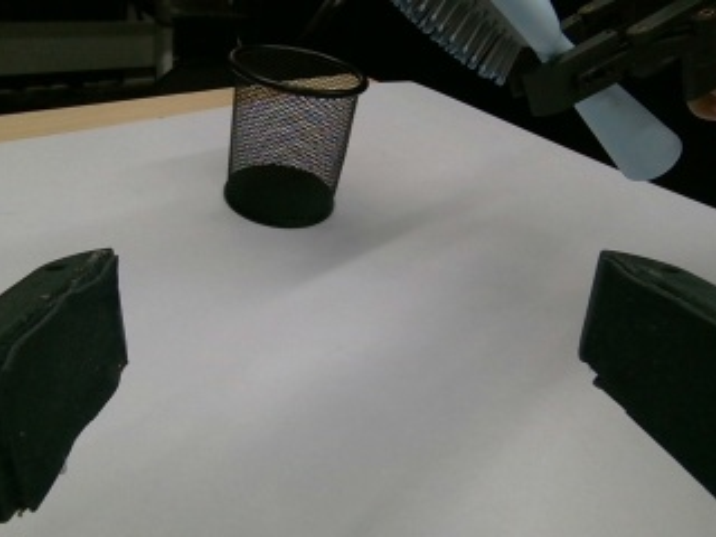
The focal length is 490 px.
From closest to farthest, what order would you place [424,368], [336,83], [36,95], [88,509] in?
[88,509] < [424,368] < [336,83] < [36,95]

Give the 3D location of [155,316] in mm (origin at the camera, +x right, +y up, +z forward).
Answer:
(-106, -25, 247)

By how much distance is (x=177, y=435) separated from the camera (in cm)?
19.9

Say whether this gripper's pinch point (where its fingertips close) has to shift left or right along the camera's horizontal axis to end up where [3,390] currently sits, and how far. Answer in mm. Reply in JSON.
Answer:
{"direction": "left", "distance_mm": 43}

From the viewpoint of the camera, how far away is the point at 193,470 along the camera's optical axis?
0.619 feet

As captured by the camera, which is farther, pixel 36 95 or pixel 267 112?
pixel 36 95

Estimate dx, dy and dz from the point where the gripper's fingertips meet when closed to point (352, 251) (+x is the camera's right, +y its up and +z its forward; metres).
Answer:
(-0.005, 0.019, 0.219)

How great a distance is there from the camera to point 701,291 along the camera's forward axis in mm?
79

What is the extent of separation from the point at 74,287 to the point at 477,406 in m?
0.22

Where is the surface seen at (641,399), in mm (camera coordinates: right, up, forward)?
(46, -22, 83)

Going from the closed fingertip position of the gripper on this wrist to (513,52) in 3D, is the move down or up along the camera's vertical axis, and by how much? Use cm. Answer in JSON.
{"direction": "up", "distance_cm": 10.2}

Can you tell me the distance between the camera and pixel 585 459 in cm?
23.9

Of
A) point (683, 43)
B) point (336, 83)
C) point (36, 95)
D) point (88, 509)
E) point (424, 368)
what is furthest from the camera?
point (36, 95)

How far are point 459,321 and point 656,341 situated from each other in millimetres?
222

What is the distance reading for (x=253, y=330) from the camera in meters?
0.26

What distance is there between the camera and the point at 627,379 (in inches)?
3.36

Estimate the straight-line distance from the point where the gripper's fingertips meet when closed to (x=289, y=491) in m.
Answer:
0.12

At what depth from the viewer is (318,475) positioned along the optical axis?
0.20m

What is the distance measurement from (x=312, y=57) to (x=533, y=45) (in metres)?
0.18

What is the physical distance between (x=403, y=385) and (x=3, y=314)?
208mm

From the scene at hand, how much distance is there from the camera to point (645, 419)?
0.08 m

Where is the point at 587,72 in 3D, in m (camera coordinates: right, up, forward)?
(0.101, 0.087, 0.221)

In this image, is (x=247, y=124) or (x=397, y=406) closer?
(x=397, y=406)

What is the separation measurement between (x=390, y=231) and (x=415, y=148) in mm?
171

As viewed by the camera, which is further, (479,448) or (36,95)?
(36,95)

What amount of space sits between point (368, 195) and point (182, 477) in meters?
0.27

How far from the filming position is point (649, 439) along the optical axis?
259 mm
